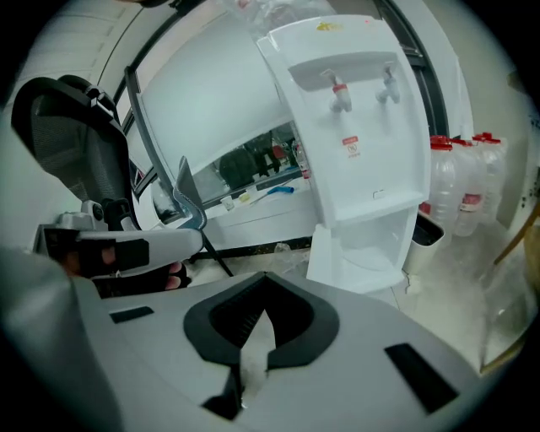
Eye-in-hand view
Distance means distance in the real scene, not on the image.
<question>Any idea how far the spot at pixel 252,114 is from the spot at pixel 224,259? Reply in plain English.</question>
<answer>It comes to 117.5 centimetres.</answer>
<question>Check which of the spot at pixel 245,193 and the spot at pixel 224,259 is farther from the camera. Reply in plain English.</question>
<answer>It would be the spot at pixel 224,259.</answer>
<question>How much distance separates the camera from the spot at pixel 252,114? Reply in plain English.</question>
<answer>About 79.0 centimetres from the camera.</answer>
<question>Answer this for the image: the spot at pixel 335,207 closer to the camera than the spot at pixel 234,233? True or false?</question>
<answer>True</answer>
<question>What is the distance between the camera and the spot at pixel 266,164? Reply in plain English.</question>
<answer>I'd say 118.7 centimetres.</answer>
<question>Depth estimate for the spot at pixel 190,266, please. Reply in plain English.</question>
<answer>Approximately 112.3 centimetres.</answer>
